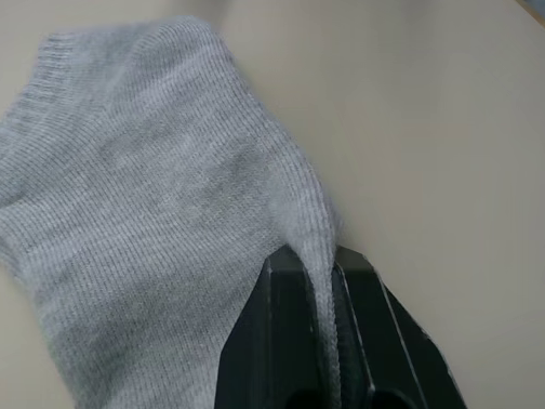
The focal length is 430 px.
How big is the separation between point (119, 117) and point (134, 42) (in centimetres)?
2.5

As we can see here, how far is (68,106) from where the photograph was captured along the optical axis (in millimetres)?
119

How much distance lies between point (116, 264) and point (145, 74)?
55 mm

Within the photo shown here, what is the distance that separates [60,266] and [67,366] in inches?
0.87

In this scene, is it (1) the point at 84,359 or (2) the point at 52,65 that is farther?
(2) the point at 52,65

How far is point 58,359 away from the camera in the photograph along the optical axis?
8.6 centimetres

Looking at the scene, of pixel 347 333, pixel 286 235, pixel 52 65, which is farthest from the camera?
pixel 52 65

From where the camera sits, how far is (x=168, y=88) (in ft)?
0.38

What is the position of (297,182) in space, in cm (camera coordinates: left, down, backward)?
(-0.5, -0.5, -9.4)

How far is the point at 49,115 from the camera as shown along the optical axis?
11.9 centimetres

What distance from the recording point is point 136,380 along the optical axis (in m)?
0.08

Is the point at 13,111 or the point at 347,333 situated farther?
the point at 13,111

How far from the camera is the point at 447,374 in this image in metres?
0.06

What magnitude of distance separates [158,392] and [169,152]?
0.06 m

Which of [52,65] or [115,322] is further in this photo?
[52,65]

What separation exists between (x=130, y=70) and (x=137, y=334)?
0.07 meters

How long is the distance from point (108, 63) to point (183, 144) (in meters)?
0.04

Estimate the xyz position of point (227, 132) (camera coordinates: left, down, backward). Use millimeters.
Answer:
(11, -18, -107)

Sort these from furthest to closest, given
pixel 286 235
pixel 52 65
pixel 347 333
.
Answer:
pixel 52 65 → pixel 286 235 → pixel 347 333

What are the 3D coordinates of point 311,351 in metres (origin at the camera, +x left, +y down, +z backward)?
(-0.006, 0.021, -0.061)

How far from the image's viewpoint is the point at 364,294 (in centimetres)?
7.0

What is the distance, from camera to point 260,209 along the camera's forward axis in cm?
10.0

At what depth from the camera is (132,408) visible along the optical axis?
8.2 centimetres
